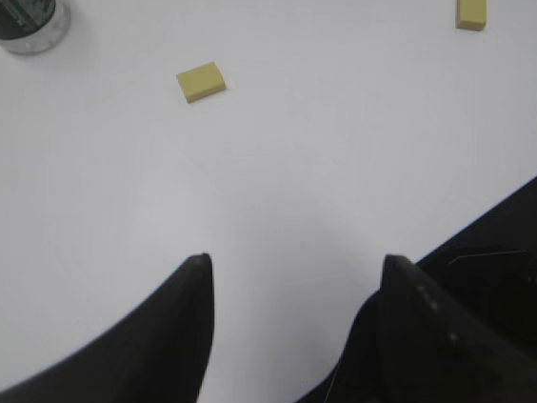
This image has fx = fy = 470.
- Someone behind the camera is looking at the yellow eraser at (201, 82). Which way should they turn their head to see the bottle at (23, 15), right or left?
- left
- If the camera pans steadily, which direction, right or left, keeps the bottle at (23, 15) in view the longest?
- left
